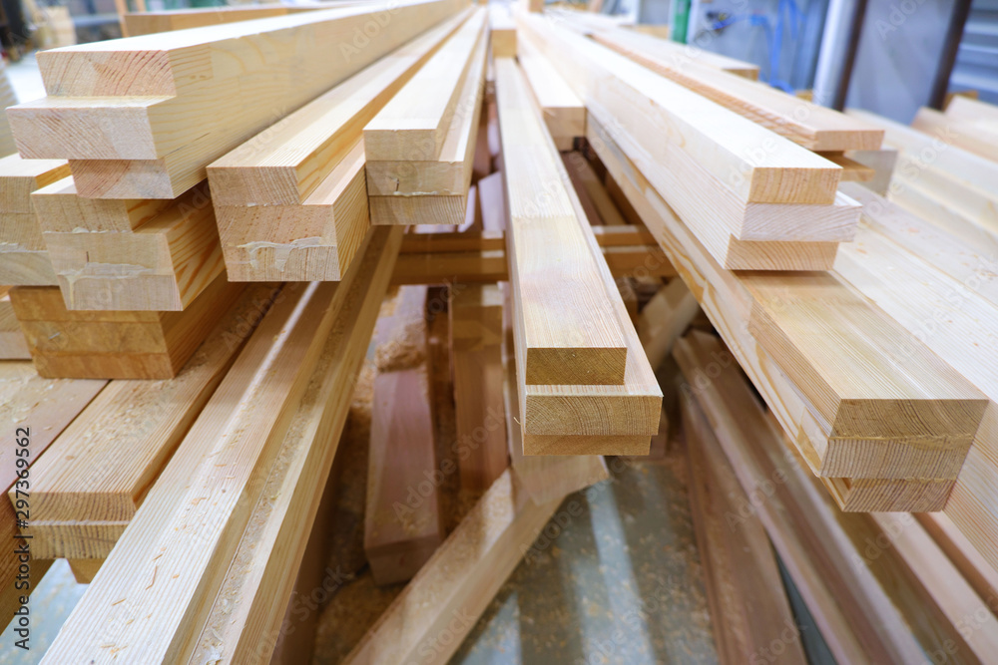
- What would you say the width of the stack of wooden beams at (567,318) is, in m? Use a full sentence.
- The span of the stack of wooden beams at (567,318) from edge to edge is 0.087m.
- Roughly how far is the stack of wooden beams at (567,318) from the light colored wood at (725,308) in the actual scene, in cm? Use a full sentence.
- The vector from the stack of wooden beams at (567,318) to the light colored wood at (725,308) has a length of 20.1cm.
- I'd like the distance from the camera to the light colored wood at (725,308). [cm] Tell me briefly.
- The light colored wood at (725,308) sits 66.0cm from the camera.
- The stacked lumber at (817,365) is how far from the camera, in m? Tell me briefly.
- The stacked lumber at (817,365) is at a depth of 0.503m.
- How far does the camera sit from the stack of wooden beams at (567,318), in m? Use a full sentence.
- Seen from the camera, the stack of wooden beams at (567,318) lies at a depth of 0.541m.
